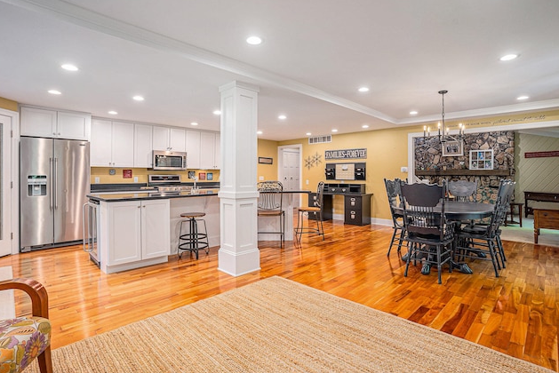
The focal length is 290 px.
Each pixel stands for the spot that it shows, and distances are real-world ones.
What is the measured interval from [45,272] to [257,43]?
365 cm

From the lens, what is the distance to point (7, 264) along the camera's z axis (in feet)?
13.1

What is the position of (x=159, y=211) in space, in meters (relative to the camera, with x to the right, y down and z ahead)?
(-1.56, 0.33, 3.83)

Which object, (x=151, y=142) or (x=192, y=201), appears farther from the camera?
(x=151, y=142)

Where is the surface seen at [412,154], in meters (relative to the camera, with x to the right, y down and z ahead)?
(2.99, -0.71, 6.58)

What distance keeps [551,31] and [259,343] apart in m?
3.48

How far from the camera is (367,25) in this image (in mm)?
2412

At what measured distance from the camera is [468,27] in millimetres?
2437

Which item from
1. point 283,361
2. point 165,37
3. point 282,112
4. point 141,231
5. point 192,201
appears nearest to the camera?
point 283,361

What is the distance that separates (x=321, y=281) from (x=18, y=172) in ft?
15.9

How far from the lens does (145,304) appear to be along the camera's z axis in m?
2.67

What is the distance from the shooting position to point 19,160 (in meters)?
4.58

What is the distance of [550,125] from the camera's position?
195 inches

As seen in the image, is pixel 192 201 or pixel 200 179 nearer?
pixel 192 201

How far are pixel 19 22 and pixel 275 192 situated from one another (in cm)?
341

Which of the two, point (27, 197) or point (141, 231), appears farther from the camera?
point (27, 197)

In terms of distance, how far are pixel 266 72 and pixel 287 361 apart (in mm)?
2952

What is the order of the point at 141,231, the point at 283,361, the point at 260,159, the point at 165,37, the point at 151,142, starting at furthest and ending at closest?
the point at 260,159, the point at 151,142, the point at 141,231, the point at 165,37, the point at 283,361

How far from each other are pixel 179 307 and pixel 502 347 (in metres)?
2.45

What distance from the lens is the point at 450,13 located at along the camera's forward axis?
2242mm

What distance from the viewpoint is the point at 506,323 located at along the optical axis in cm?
228

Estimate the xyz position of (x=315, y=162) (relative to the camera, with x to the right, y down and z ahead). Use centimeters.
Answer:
(106, -71, 852)

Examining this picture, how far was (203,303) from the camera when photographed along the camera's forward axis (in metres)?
2.66
